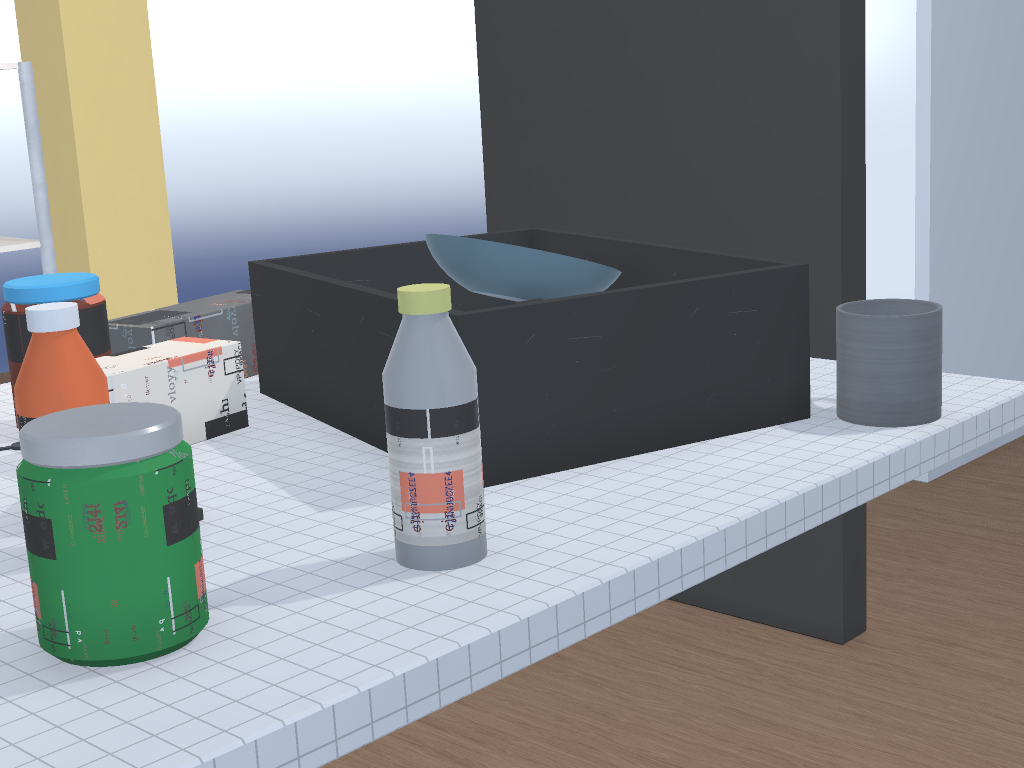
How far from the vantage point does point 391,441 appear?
83.1cm

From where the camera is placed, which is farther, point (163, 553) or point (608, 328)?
point (608, 328)

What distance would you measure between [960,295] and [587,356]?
2823 millimetres

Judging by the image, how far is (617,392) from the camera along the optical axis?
1.034 m

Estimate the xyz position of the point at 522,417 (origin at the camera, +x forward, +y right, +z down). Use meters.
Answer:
(0.998, 0.007, 0.023)

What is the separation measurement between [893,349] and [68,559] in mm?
627

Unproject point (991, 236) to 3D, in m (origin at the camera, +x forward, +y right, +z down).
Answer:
(3.714, 1.217, -0.374)

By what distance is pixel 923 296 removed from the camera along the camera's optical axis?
3.519 meters

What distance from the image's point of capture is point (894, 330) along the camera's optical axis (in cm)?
107.3

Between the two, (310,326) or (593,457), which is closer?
(593,457)

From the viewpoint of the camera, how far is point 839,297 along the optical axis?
99.57 inches

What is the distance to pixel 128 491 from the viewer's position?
2.306 feet

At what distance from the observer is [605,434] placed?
3.396ft

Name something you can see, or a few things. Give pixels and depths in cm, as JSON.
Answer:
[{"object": "mug", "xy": [889, 362], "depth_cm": 107.9}, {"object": "jar", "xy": [112, 533], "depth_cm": 70.4}]

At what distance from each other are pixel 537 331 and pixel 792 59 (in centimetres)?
166.2

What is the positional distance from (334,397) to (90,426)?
456 millimetres

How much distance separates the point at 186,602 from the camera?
0.734 meters
